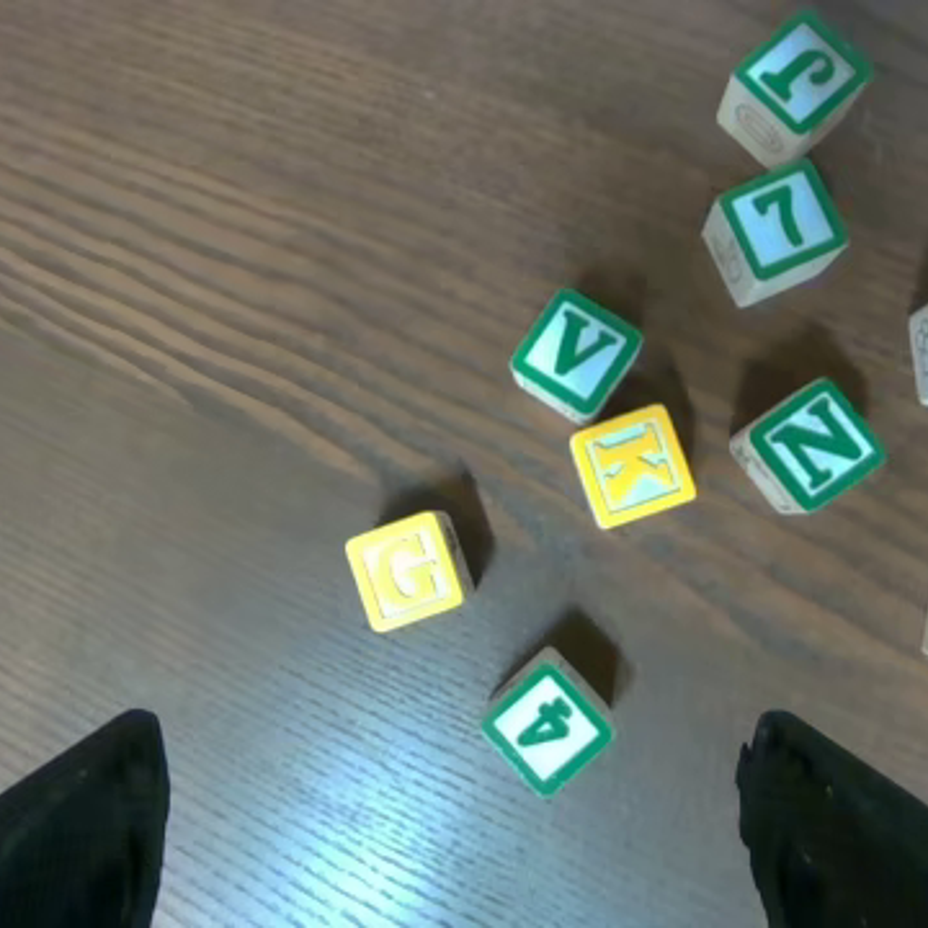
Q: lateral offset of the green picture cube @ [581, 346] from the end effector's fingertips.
4.1 centimetres to the right

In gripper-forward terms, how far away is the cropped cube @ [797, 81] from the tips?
about 20.5 centimetres

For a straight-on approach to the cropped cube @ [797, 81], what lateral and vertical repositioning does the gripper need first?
10.6 centimetres to the right, then 6.6 centimetres up

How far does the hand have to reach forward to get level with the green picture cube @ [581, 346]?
about 17.3 centimetres

